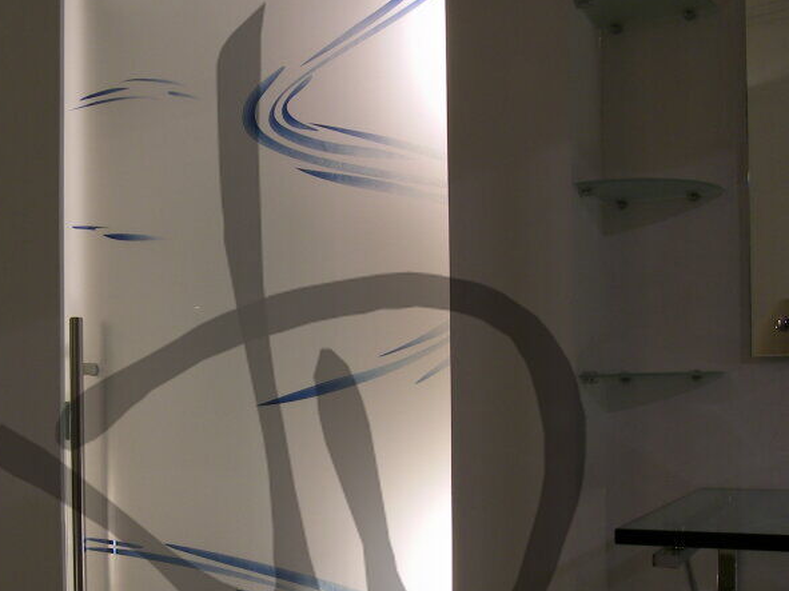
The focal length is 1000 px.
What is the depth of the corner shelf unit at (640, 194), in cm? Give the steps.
Edge pixels: (578, 196), (722, 190)
Real size ~ 22.3 cm
Apparent size = sqrt((722 - 578)**2 + (196 - 190)**2) = 144 px
Distance from the camera = focal length * real size / apparent size = 1000 * 22.3 / 144 = 154.9 cm
